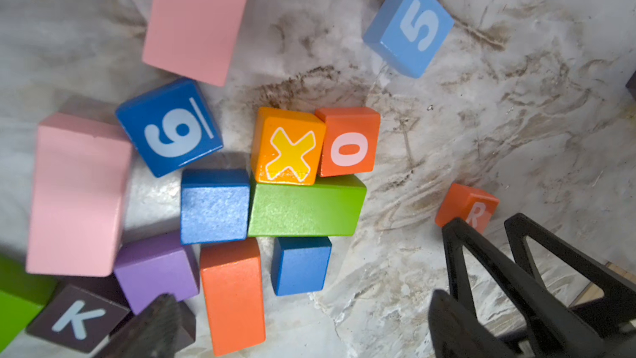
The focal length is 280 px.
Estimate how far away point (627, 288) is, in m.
0.163
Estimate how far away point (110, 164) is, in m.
0.107
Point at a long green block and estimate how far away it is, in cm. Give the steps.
Location: (320, 210)
Opposite edges: (251, 207), (362, 205)
Size in the image = √((362 - 251)² + (207 - 205)²) = 111 px
Actual size ≈ 5.8 cm
Distance from the camera = focal length · actual size / size in the image = 280 · 5.8 / 111 = 14.6 cm
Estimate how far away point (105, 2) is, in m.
0.102
